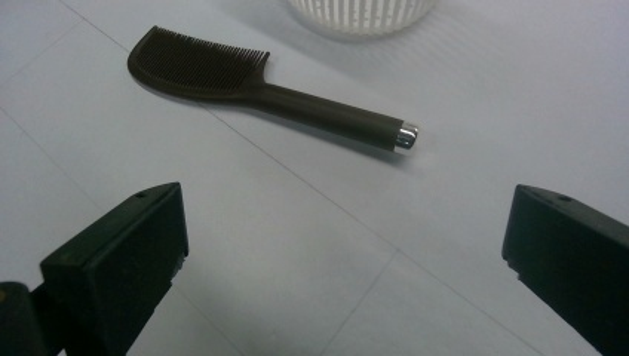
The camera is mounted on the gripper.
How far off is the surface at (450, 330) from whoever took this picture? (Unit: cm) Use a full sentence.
The camera is separated from the surface at (450, 330) by 15.9 cm.

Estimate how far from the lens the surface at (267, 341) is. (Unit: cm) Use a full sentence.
The surface at (267, 341) has a depth from the camera of 16.6 cm.

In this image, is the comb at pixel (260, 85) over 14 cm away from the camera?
yes

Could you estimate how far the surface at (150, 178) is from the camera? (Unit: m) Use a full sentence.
The range from the camera to the surface at (150, 178) is 0.205 m.

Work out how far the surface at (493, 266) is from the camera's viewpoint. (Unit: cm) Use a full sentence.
The surface at (493, 266) lies at roughly 16.7 cm from the camera.

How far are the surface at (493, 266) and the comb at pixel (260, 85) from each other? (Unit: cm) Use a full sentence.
The vector from the surface at (493, 266) to the comb at pixel (260, 85) has a length of 17.0 cm.

